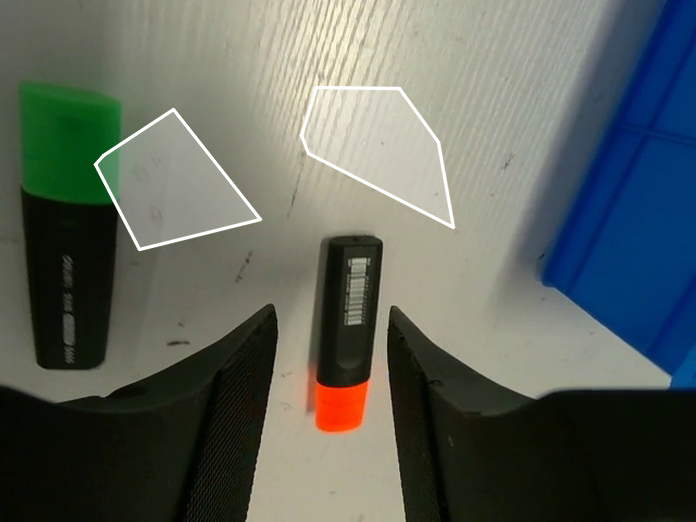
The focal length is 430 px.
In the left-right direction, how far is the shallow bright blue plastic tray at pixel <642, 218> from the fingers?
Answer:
right: 13.3 cm
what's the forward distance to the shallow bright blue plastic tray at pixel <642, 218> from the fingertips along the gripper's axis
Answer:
~5.1 cm
